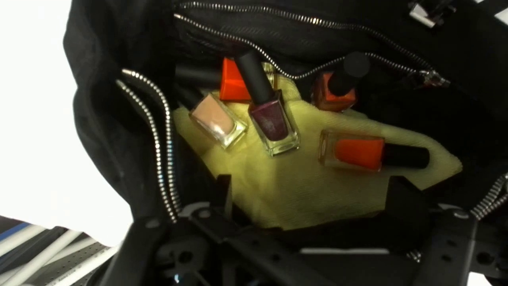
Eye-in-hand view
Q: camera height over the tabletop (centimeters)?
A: 26.2 cm
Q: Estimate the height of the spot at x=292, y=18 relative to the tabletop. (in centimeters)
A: 4.3 cm
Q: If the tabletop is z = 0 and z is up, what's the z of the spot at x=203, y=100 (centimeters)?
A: 4.0 cm
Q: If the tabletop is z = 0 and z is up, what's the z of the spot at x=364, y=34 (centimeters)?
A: 2.9 cm
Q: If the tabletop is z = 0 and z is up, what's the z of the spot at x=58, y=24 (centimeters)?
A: 0.0 cm
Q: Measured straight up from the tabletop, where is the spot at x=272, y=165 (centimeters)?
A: 4.4 cm
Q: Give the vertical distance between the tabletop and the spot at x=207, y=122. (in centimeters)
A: 4.3 cm
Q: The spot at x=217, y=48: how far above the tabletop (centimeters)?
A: 4.7 cm
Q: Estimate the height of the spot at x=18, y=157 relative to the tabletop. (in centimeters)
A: 0.0 cm
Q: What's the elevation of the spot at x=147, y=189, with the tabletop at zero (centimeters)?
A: 14.4 cm
